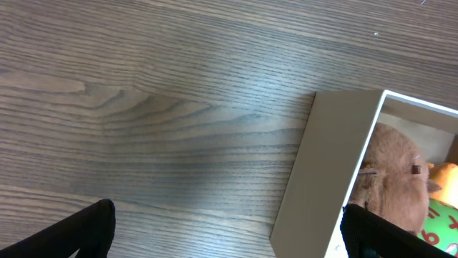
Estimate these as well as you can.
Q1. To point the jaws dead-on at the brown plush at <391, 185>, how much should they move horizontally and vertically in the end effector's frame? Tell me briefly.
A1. Shift 12.0cm right and 3.9cm down.

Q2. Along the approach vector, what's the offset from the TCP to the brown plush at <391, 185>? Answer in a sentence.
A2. The brown plush at <391, 185> lies ahead of the gripper tips, along the gripper axis, by 6.4cm.

